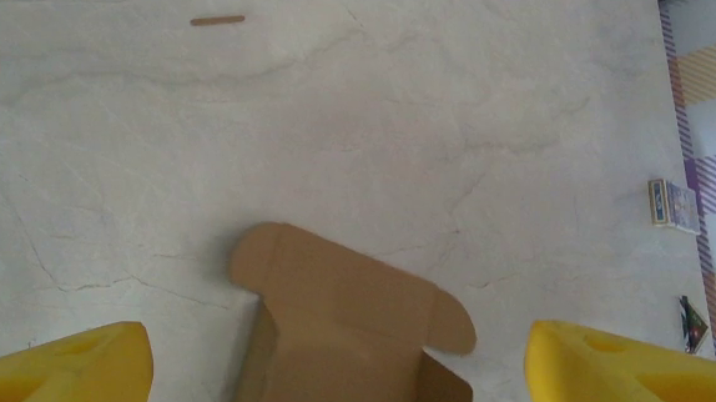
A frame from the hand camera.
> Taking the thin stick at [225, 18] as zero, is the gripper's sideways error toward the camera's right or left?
right
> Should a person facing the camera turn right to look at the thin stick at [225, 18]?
yes
